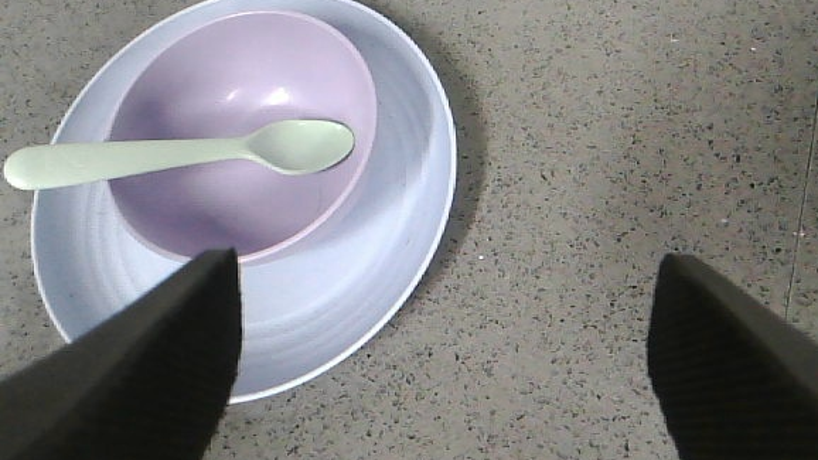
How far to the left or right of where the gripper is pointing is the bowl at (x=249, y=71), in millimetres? 114 millimetres to the left.
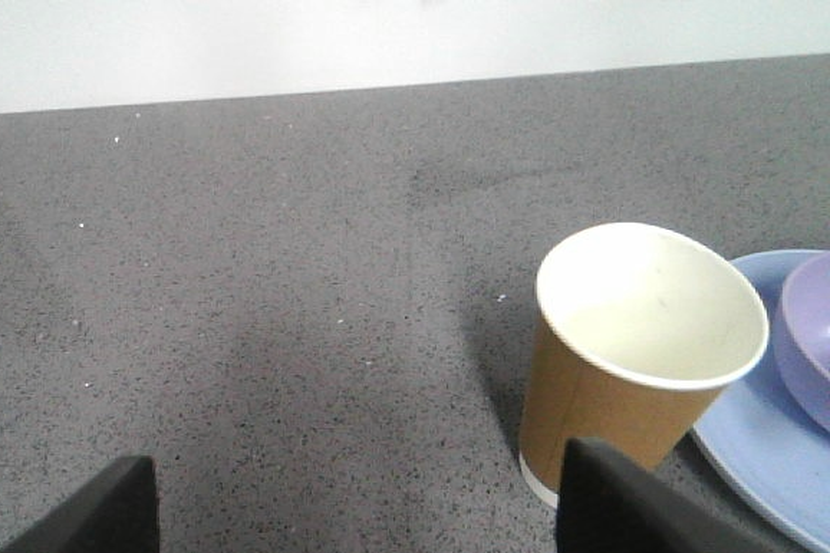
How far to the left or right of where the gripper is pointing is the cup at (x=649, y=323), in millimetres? 140 millimetres to the right.
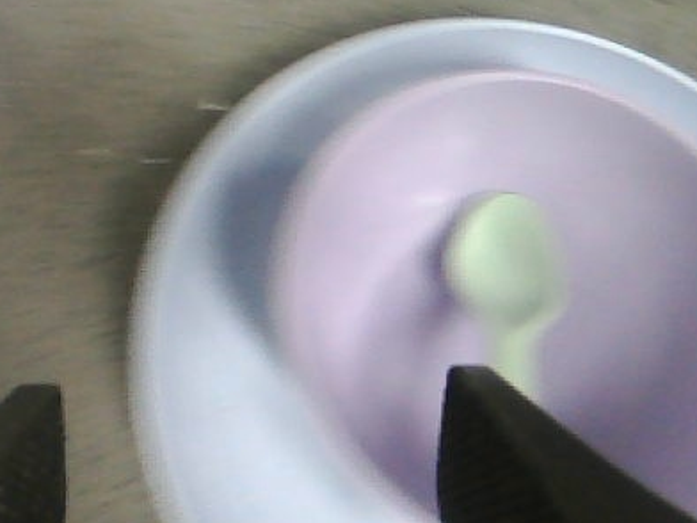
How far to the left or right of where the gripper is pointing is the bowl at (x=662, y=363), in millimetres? 129 millimetres to the right.
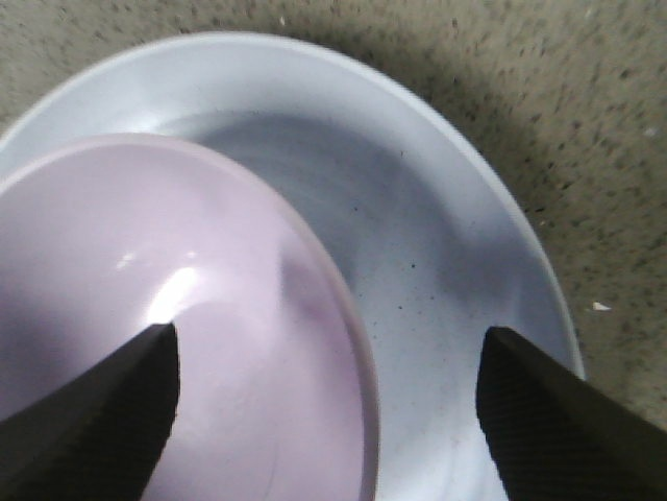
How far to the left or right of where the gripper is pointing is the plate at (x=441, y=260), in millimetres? 31 millimetres to the right.
